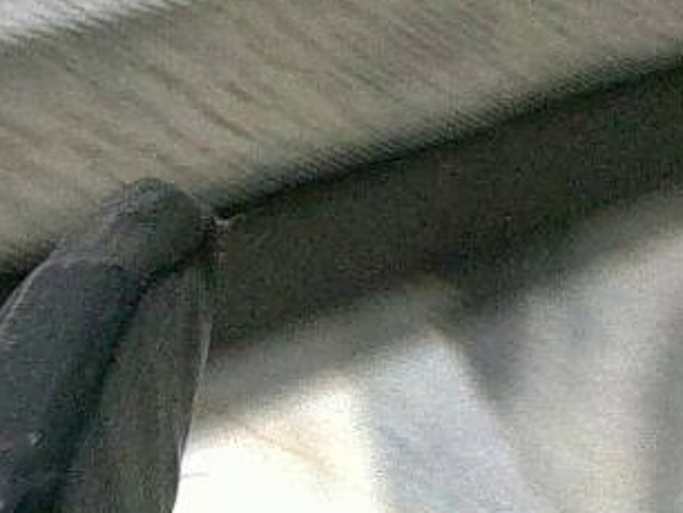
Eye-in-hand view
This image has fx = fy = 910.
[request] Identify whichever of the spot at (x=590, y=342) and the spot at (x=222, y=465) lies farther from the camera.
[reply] The spot at (x=590, y=342)
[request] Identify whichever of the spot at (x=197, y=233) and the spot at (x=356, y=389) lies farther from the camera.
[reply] The spot at (x=356, y=389)
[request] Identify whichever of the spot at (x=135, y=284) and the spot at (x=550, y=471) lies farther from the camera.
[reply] The spot at (x=550, y=471)
